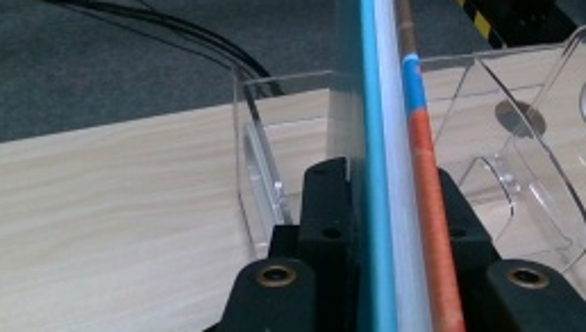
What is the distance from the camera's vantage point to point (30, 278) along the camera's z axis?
34.1 centimetres

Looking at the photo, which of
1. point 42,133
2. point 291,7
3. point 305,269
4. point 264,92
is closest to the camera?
point 305,269

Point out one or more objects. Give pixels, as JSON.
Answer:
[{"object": "book", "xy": [394, 130]}]

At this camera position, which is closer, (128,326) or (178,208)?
(128,326)

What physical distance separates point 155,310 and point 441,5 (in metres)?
1.780

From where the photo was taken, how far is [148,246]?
0.362m

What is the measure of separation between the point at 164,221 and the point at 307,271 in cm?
31.5

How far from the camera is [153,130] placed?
43.1cm

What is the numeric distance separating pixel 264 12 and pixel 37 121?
2.564ft

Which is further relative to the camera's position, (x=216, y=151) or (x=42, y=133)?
(x=42, y=133)

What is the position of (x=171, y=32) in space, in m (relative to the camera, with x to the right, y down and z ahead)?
(-0.373, -0.412, 1.558)

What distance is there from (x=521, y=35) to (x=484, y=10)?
19.0cm

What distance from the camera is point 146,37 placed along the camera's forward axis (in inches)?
60.29

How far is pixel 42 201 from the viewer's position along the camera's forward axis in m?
0.380

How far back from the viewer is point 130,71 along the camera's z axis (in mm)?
1435

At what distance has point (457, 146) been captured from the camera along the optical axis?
1.211 ft

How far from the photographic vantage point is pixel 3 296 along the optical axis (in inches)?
13.05

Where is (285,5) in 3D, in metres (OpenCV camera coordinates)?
(-0.024, -0.551, 1.705)
